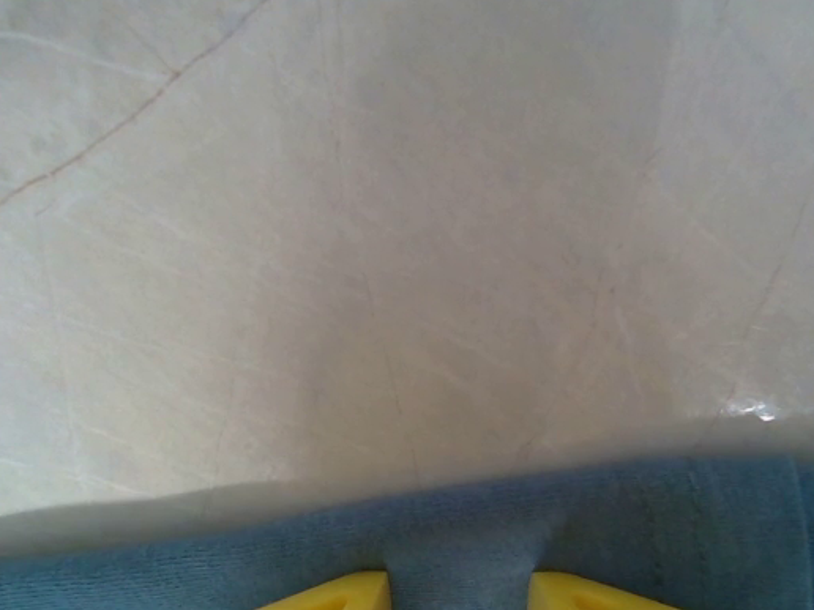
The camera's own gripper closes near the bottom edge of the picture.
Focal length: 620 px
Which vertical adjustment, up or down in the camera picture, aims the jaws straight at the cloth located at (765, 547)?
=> Up
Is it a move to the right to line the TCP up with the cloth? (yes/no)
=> Yes
